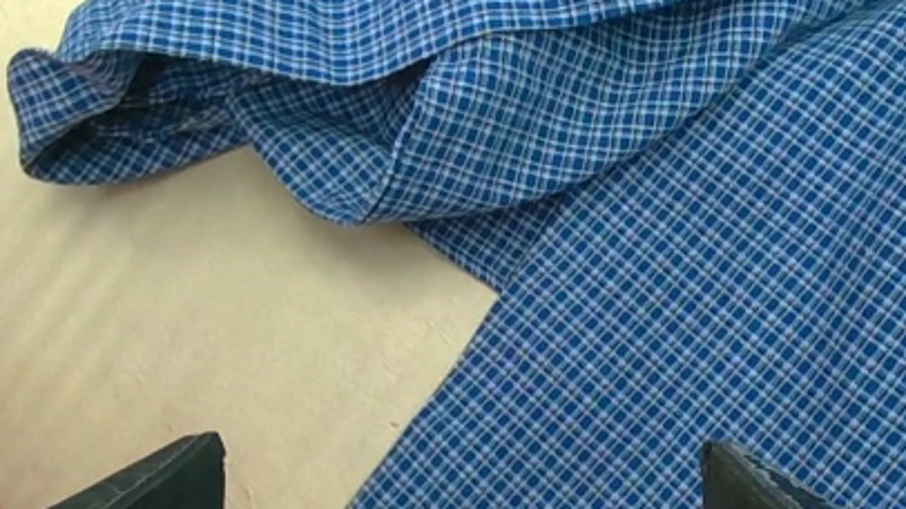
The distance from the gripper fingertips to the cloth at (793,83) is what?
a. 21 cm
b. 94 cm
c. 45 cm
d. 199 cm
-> a
